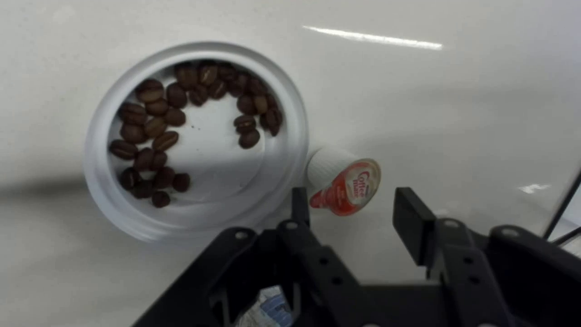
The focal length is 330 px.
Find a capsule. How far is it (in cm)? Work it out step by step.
Location: (363, 182)
Endpoints: (307, 172), (374, 193)
Size in pixels = √((374 − 307)² + (193 − 172)²) = 70 px
Actual size ≈ 3.9 cm
Depth = focal length × actual size / size in pixels = 330 × 3.9 / 70 = 18.4 cm
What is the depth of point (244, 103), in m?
0.15
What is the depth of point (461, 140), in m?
0.25
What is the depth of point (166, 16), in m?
0.12
